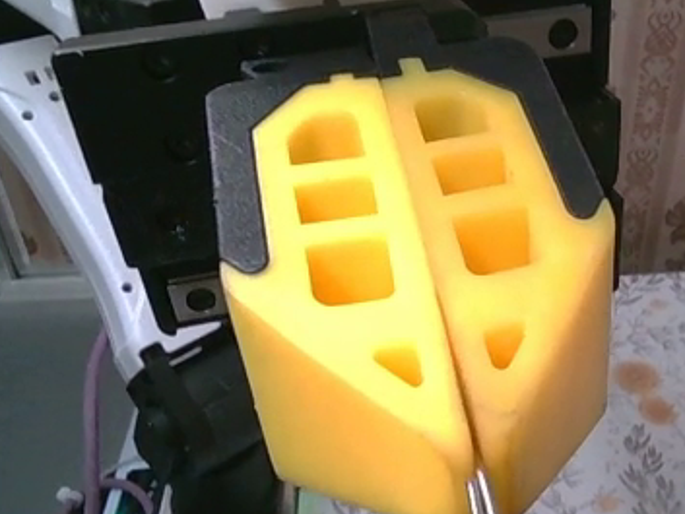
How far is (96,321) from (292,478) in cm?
64.8

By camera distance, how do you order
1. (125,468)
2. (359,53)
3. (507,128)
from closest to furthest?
1. (507,128)
2. (359,53)
3. (125,468)

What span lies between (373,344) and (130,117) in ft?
0.237

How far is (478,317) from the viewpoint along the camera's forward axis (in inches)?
3.41

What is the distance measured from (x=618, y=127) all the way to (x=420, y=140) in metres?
0.065

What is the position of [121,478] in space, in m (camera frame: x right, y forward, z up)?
(-0.155, 0.560, -0.157)

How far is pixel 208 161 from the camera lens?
143mm

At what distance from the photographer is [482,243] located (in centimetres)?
9.8

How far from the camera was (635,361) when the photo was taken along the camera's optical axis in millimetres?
611

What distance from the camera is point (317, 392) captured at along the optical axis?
89mm

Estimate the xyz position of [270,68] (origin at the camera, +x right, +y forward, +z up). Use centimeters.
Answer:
(-1.2, 13.3, 3.2)

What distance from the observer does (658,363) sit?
0.606 metres

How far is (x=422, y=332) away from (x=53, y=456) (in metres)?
0.556

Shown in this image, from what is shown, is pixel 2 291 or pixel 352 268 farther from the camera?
pixel 2 291

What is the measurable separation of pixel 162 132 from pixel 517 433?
0.288 ft

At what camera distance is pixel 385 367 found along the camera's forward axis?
0.282 ft

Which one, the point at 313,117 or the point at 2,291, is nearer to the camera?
the point at 313,117

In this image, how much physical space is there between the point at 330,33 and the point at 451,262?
0.191 feet

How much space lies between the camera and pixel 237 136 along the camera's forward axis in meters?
0.111

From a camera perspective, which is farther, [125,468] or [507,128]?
[125,468]

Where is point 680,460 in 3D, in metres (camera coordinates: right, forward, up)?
(0.245, 0.519, -0.149)

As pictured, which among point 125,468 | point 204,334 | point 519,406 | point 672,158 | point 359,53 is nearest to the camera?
point 519,406

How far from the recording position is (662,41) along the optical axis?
665 millimetres
